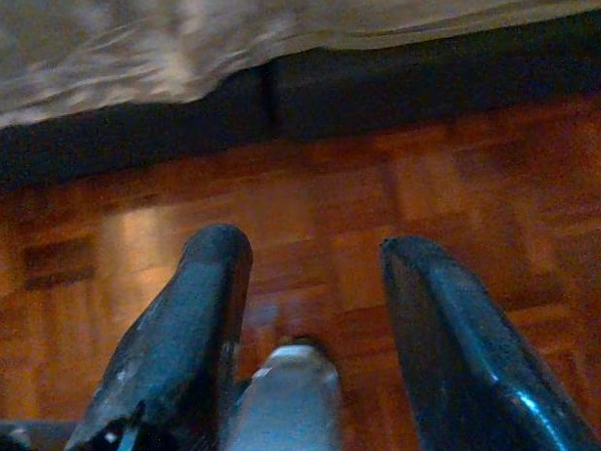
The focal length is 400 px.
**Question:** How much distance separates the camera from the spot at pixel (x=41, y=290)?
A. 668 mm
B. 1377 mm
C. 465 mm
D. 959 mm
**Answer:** A. 668 mm

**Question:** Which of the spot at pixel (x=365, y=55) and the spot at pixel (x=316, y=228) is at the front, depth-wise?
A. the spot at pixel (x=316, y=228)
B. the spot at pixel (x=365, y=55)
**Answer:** B. the spot at pixel (x=365, y=55)

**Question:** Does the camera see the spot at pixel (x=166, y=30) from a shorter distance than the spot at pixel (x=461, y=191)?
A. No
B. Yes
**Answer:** B. Yes

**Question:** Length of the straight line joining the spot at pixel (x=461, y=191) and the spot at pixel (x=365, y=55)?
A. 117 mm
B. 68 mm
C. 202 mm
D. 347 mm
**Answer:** D. 347 mm

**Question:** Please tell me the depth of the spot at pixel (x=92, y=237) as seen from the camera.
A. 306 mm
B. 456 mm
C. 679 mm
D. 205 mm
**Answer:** C. 679 mm

